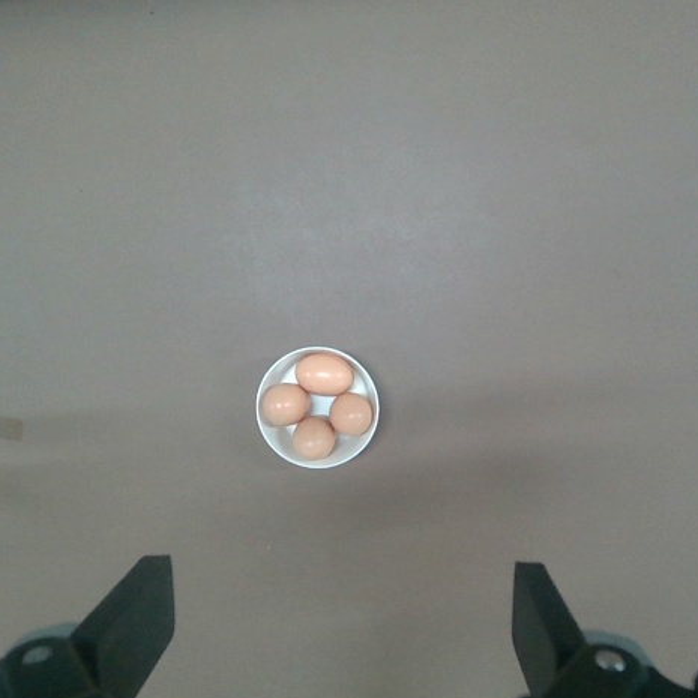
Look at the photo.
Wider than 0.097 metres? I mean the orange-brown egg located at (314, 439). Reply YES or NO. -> NO
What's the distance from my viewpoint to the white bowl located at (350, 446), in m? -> The depth is 0.58 metres.
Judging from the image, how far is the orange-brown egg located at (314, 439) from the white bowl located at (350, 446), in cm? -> roughly 4 centimetres
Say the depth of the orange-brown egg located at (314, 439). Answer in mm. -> Looks like 562 millimetres.
